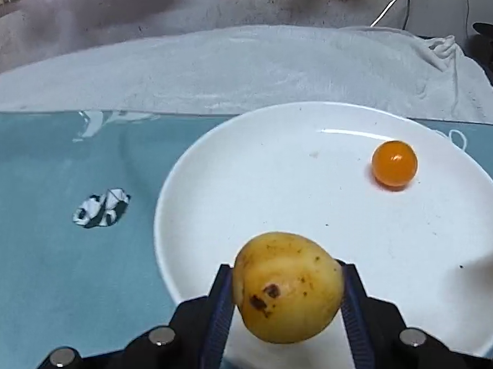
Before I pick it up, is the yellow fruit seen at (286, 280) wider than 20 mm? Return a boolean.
True

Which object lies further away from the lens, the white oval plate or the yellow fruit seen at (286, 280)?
The white oval plate

